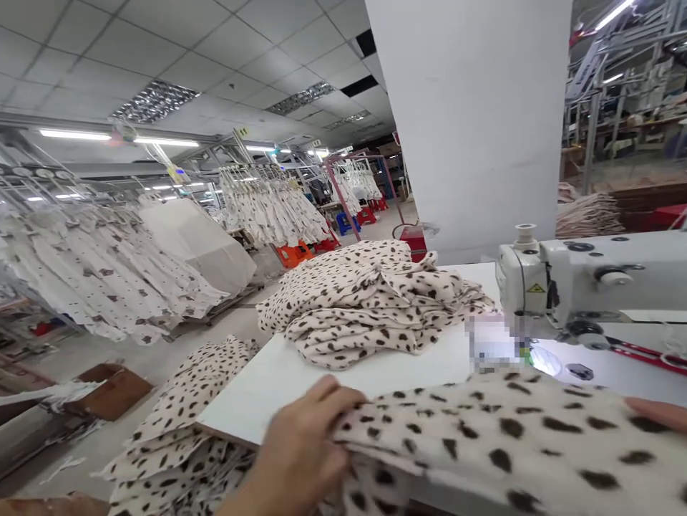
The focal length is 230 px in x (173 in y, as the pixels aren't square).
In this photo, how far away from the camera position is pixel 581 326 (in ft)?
0.678

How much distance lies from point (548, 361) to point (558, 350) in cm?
2.8

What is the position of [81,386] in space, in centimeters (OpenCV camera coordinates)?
(-172.1, 112.1, 152.9)

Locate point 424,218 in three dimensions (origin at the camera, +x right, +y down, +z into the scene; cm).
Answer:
(39.3, -25.1, 108.2)

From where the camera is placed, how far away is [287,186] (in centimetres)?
243.5

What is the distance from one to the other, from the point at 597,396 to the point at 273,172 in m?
2.716

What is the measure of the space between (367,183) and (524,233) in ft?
16.048

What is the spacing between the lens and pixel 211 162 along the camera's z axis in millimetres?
3251

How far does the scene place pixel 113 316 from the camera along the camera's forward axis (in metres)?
1.290

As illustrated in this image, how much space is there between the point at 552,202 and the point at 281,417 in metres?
1.301

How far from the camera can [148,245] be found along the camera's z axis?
1407 millimetres

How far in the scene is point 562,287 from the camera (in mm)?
167

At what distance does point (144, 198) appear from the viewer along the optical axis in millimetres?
2799

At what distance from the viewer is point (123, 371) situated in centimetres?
150.7

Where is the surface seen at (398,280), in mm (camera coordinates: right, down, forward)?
(92, 48, 371)

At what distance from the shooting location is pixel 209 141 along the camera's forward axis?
246.4 cm

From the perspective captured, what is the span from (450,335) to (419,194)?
0.853 meters
